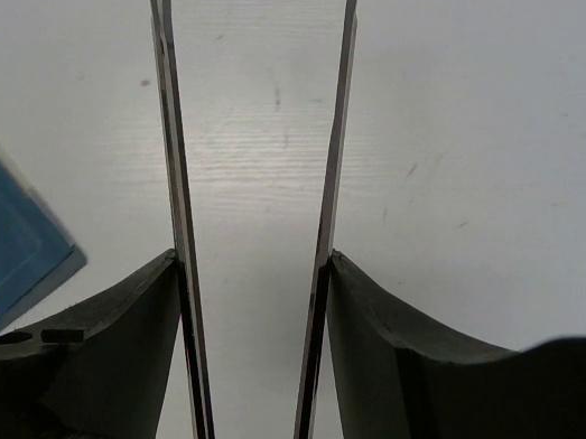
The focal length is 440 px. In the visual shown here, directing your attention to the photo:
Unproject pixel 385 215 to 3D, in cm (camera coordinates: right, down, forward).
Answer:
(7.6, -0.3, 36.5)

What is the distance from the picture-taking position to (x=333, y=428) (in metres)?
0.369

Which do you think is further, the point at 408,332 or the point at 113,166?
the point at 113,166

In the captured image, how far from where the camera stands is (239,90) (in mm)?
363

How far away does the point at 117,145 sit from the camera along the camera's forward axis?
36.4 cm

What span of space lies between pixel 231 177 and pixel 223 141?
31 mm

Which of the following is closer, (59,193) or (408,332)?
(408,332)

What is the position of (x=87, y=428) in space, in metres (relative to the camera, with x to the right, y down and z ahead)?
(-0.035, 0.036, 0.073)

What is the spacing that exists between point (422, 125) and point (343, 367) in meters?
0.291

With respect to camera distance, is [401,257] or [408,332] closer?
[408,332]

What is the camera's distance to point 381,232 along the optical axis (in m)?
0.366

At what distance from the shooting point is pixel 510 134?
0.365 m

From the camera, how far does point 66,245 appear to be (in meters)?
0.362

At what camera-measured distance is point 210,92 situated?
1.190ft

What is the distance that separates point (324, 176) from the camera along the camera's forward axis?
1.196 feet

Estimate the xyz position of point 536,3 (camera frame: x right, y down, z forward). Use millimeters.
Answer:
(199, -177, 363)

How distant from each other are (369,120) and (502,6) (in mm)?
144

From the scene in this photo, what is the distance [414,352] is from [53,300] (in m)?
0.377

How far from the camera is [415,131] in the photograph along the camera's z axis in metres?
0.364

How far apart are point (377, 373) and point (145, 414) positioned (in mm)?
61
